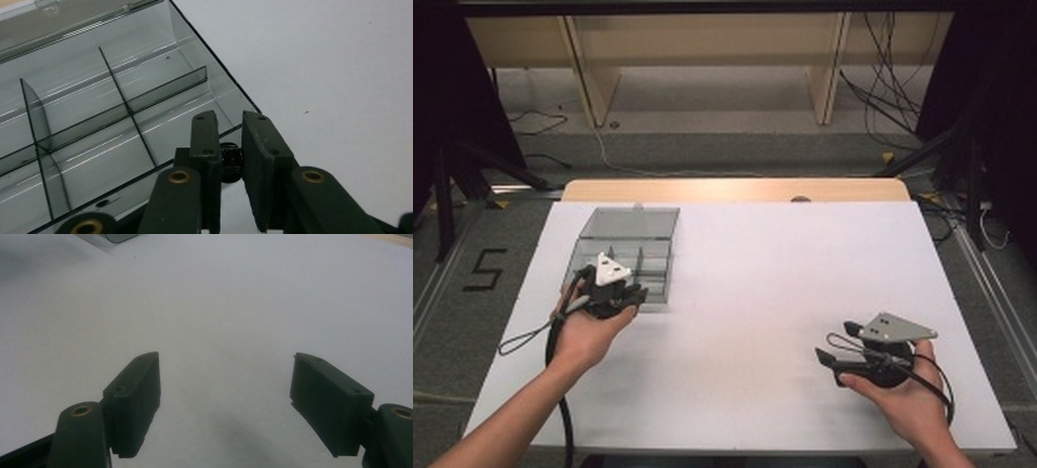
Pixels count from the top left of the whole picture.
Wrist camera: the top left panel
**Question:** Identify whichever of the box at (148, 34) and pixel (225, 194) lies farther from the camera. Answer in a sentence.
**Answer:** From the camera's viewpoint, the farther of the box at (148, 34) and pixel (225, 194) is the box at (148, 34).

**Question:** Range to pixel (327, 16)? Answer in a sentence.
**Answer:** The photo places pixel (327, 16) at a depth of 9.8 inches.

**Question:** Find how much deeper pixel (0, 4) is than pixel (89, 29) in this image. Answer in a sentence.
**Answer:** Taking pixel (89, 29) as the reference, pixel (0, 4) is farther away by 4.6 inches.

